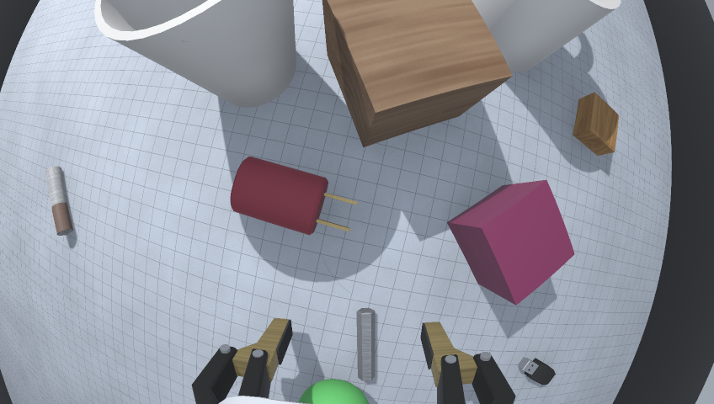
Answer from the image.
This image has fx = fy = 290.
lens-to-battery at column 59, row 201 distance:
13 centimeters.
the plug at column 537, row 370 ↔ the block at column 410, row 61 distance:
20 centimeters.
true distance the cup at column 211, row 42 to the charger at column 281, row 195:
7 centimeters.
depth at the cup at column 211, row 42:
7 centimeters.
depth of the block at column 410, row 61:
9 centimeters.
